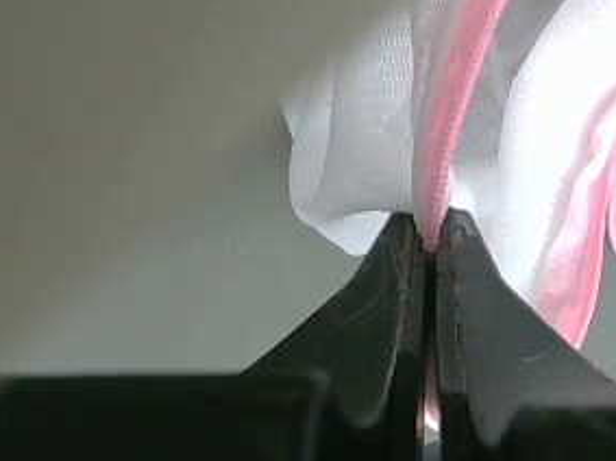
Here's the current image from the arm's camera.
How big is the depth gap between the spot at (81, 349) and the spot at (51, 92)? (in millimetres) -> 33 mm
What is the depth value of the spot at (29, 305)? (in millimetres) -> 227 mm
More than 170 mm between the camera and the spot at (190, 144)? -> yes
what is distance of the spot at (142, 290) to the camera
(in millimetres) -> 239 mm
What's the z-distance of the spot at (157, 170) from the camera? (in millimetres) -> 226 mm
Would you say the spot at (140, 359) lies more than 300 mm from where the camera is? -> no
